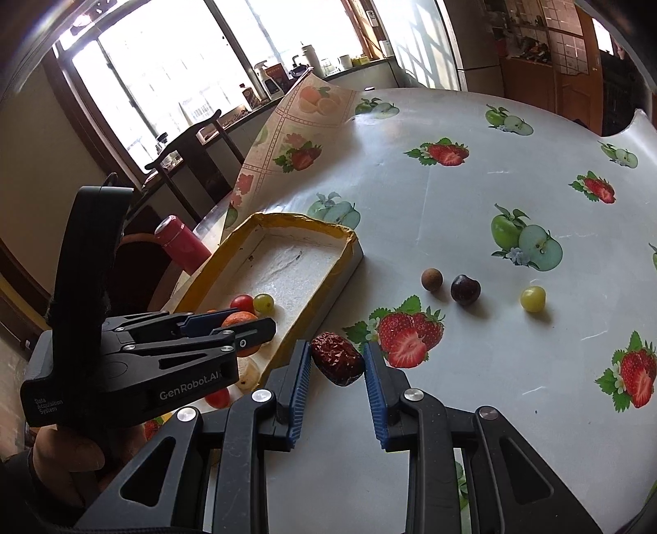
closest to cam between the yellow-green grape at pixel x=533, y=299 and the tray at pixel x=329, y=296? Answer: the yellow-green grape
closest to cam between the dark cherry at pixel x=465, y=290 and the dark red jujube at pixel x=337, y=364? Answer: the dark red jujube
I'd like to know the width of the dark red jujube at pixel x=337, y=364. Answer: 20 millimetres
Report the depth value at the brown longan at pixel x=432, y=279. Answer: 230 millimetres
